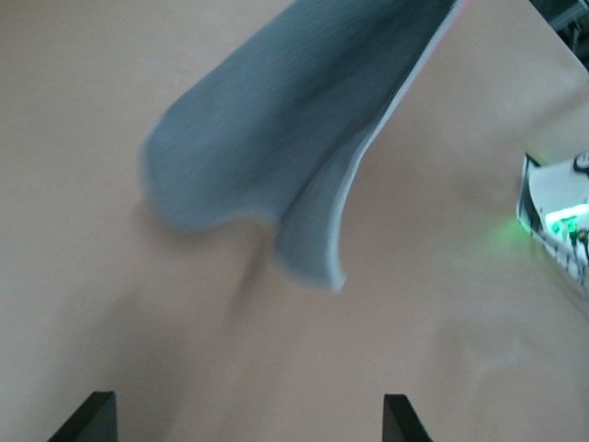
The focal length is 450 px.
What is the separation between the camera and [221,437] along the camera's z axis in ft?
1.441

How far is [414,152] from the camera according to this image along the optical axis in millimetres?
776

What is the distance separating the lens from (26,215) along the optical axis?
41.0 centimetres

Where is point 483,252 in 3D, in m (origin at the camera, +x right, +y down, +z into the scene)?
(0.326, 0.055, 0.789)

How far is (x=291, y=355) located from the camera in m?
0.514

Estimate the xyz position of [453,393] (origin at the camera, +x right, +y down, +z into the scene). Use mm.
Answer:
(223, 244, 635)

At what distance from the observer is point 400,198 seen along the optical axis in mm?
713

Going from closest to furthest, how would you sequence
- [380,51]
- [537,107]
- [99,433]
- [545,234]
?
[99,433], [380,51], [545,234], [537,107]

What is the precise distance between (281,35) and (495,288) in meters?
0.640

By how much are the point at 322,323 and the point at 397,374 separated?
13.1cm

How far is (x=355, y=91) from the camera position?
31.2 centimetres

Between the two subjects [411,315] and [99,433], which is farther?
[411,315]

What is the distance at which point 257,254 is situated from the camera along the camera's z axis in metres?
0.535

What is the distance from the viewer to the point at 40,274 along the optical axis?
1.313ft

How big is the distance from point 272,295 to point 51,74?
1.111ft

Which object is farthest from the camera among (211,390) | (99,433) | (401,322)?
(401,322)

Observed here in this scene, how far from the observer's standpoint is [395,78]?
11.64 inches

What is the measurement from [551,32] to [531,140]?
1.726ft

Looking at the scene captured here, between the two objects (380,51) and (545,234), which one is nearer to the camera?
(380,51)

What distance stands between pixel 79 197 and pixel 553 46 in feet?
4.513

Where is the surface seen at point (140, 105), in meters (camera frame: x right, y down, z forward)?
(-0.176, -0.132, 0.514)

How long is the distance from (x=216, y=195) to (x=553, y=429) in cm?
68.6

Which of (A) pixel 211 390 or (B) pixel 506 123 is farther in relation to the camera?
(B) pixel 506 123
